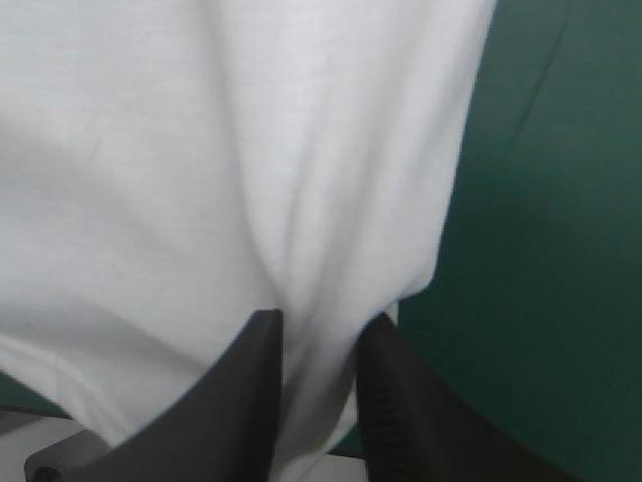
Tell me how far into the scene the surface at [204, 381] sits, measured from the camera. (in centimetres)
approx. 8.9 centimetres
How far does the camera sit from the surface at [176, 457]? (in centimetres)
approx. 6.9 centimetres
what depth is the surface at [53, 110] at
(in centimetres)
approx. 16.1 centimetres
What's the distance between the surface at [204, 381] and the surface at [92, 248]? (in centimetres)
approx. 9.7 centimetres
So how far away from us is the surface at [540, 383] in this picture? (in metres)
approx. 0.183 metres
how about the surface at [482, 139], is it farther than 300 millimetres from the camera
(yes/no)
no
